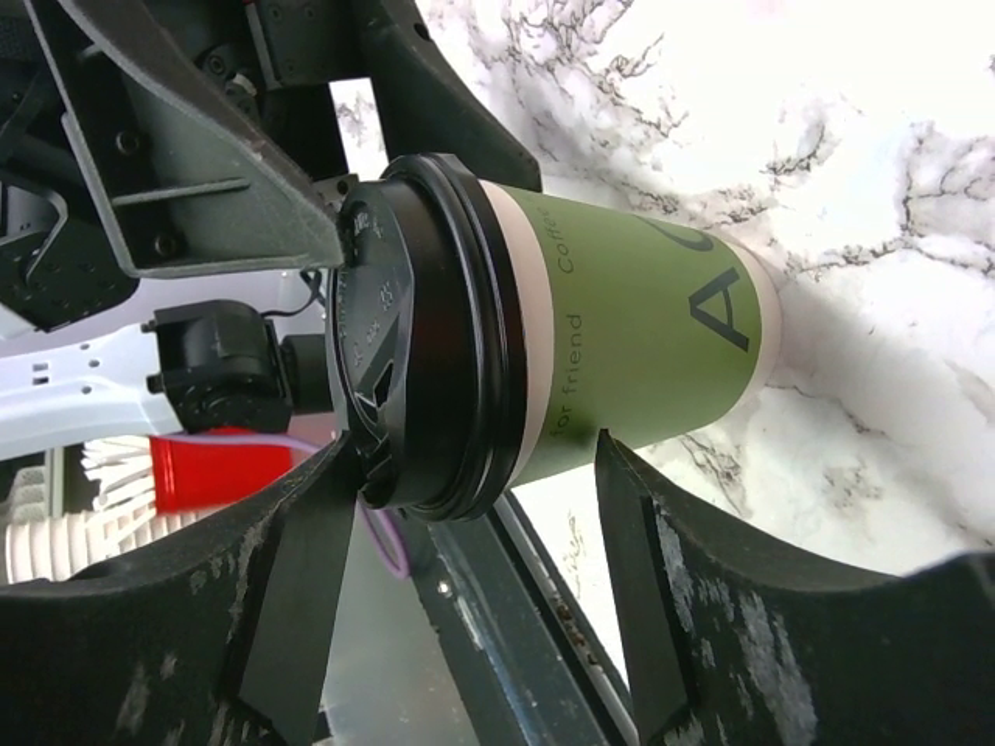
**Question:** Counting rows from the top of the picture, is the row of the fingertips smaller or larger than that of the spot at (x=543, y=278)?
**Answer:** Larger.

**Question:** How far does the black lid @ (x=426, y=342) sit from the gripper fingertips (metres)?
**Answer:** 0.042 m.

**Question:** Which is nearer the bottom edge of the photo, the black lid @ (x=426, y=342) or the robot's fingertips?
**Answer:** The robot's fingertips.

